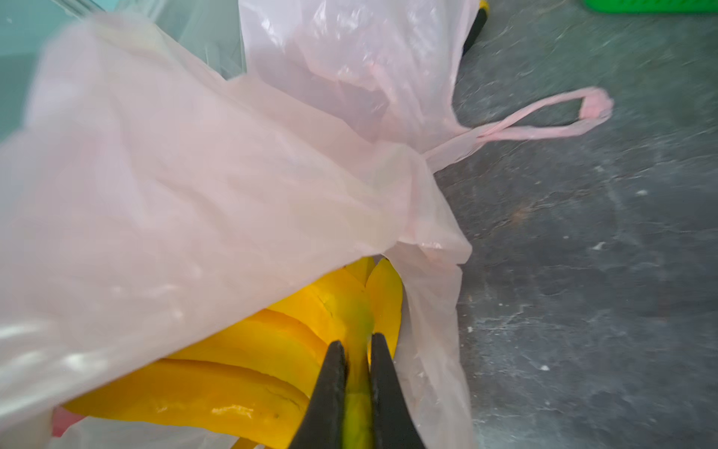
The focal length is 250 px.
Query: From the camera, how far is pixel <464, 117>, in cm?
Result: 28.4
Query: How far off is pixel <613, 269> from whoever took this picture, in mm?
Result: 186
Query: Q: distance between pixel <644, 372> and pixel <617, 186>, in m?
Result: 0.124
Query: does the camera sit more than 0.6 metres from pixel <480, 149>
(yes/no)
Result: No.
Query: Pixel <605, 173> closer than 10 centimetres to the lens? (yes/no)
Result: No.
